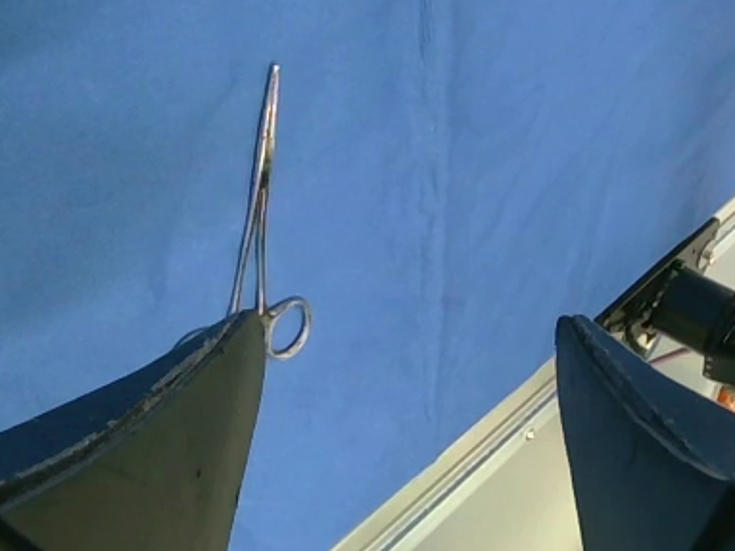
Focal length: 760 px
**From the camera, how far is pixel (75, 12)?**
About 0.198 meters

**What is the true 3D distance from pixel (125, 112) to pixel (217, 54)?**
About 0.033 meters

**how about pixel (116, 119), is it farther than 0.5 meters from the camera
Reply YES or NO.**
NO

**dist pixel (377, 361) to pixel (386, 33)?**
About 0.163 meters

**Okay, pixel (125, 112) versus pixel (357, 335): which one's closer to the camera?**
Pixel (125, 112)

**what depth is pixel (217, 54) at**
About 0.233 meters

